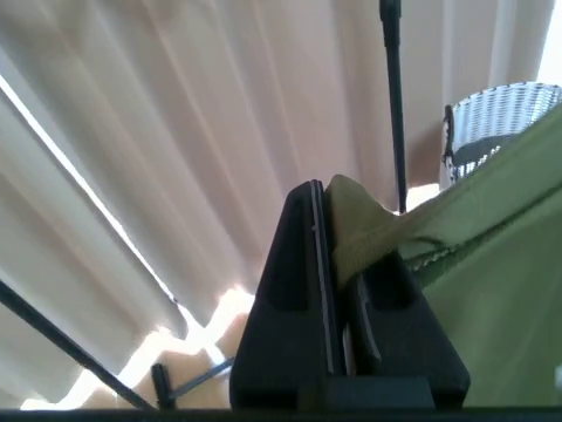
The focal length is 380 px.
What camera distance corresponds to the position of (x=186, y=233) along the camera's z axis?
3.230 ft

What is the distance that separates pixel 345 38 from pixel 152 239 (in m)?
0.659

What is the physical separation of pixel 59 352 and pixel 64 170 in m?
0.548

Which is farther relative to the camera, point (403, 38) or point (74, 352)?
point (403, 38)

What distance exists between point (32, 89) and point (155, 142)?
22.9 centimetres

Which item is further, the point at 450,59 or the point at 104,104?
the point at 450,59

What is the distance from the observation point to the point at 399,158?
0.818m

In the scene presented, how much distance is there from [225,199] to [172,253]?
19.6cm

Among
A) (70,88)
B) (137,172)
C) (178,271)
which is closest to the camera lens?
(70,88)

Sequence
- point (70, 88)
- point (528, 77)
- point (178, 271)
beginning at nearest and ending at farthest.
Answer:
point (70, 88), point (178, 271), point (528, 77)

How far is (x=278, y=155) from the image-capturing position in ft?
3.176

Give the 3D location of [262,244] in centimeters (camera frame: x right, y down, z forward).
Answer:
(-5.1, 9.9, 111.6)

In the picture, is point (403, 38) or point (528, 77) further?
point (528, 77)

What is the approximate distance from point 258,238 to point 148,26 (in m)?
0.606

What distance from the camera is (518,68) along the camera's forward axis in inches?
47.09

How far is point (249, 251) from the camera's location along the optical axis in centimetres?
110.8

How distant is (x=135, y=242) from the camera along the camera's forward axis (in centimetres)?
92.2

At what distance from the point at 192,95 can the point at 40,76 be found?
0.266 meters

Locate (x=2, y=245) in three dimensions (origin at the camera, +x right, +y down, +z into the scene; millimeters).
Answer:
(-563, 70, 789)

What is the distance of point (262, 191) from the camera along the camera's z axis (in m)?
1.011

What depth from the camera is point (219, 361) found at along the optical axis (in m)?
1.121

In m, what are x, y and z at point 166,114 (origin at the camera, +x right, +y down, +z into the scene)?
(-0.235, -0.200, 0.798)

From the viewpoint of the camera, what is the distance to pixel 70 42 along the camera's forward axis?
0.662m
